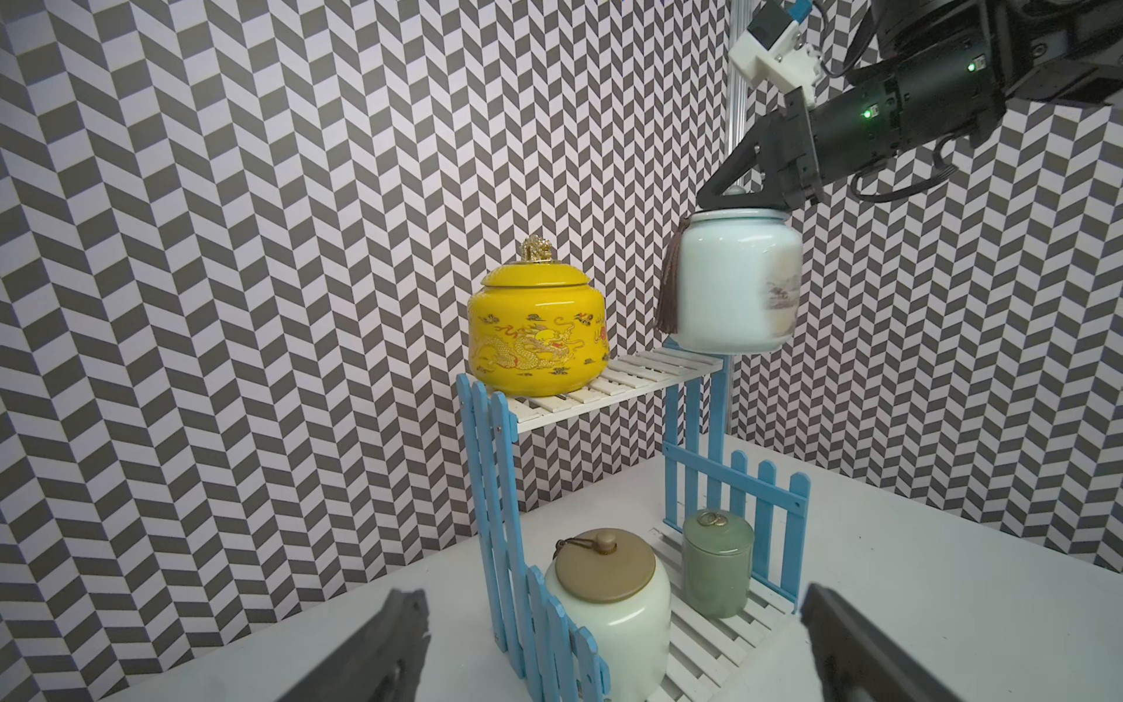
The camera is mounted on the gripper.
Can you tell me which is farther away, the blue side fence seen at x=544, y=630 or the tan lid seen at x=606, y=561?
the tan lid
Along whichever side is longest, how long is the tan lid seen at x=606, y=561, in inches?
3.8 in
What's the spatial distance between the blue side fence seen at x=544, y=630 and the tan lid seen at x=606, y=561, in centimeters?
8.6 cm
